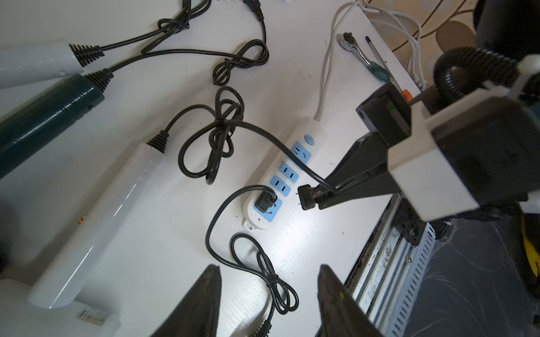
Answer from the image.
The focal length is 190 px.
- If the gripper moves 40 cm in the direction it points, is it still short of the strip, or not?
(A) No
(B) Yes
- A
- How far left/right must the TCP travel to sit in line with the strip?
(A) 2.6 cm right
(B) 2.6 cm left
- A
